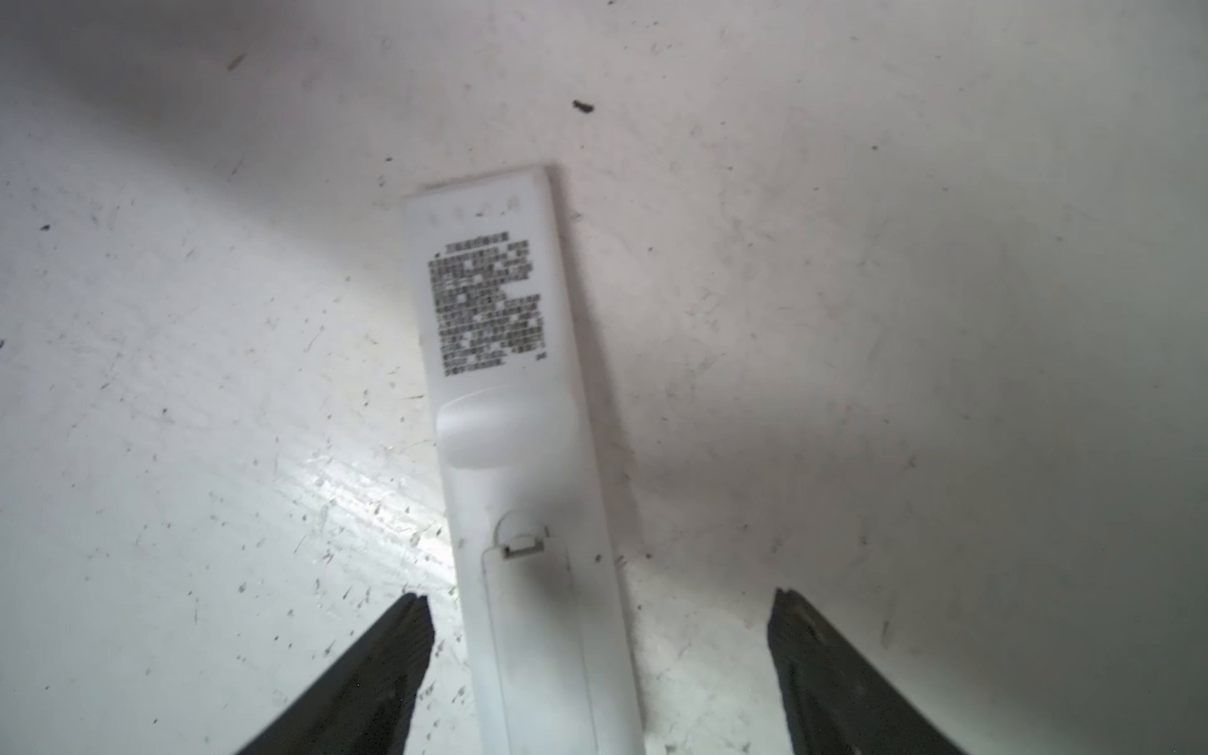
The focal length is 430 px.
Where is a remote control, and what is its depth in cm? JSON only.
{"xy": [516, 458], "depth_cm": 12.7}
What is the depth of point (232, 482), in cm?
14.7
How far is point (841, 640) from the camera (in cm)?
7.7
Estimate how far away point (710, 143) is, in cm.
14.6
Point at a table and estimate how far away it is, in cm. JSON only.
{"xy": [195, 328], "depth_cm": 14.8}
